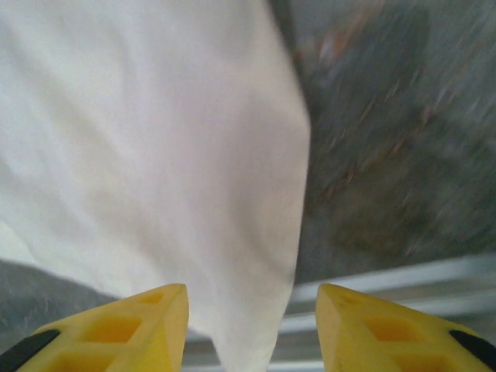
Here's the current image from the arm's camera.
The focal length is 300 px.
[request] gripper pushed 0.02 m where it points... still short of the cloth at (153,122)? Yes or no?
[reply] Yes.
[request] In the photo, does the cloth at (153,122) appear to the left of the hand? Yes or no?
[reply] Yes.
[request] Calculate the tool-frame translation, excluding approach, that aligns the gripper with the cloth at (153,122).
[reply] Left 0.036 m and up 0.045 m.
